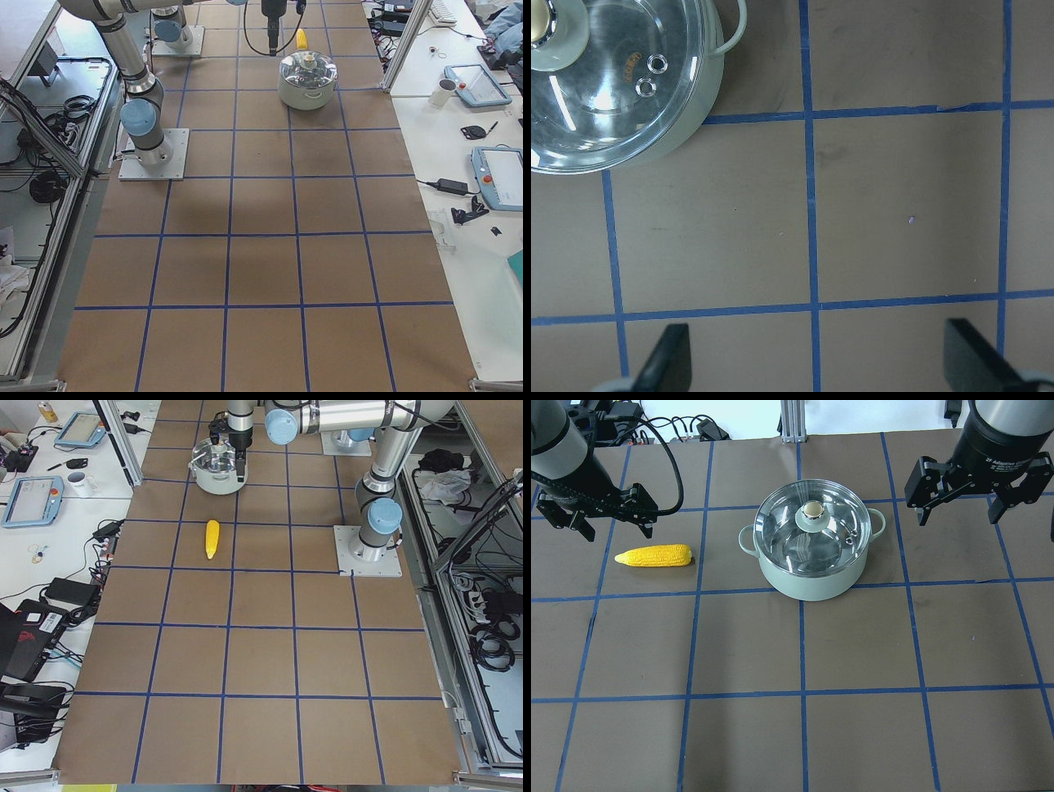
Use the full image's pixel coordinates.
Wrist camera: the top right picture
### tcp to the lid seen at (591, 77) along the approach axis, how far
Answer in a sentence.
The forward offset of the lid seen at (591, 77) from the gripper's fingertips along the tool axis is 9.8 inches.

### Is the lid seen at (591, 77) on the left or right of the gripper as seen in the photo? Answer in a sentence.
Relative to the gripper, the lid seen at (591, 77) is on the left.

